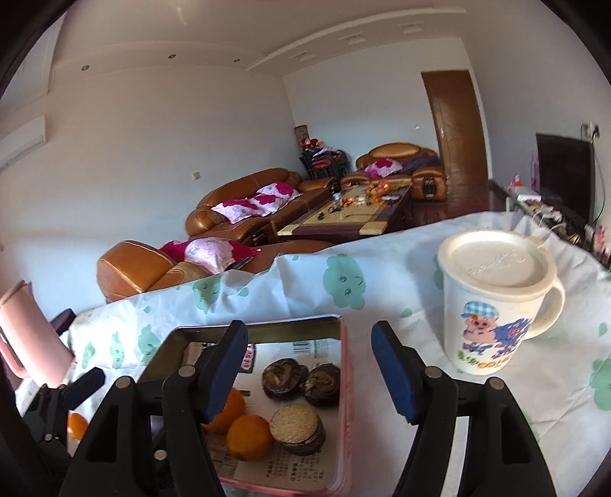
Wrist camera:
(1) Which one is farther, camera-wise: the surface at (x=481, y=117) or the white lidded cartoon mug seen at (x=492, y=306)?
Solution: surface at (x=481, y=117)
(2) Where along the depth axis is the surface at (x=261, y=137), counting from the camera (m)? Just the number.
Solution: 3.39
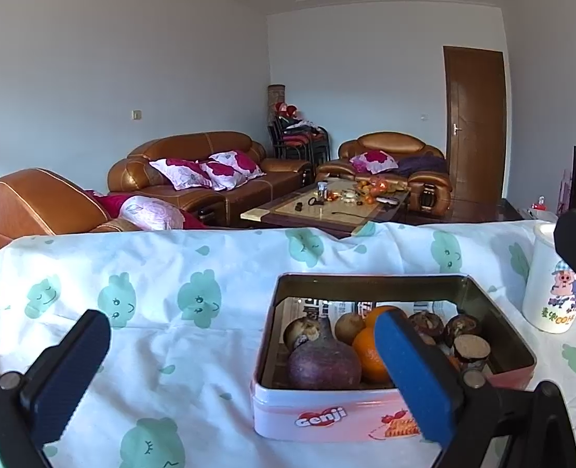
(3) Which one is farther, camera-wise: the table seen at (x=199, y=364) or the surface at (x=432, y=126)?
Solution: surface at (x=432, y=126)
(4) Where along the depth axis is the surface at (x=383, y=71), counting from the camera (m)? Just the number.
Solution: 3.84
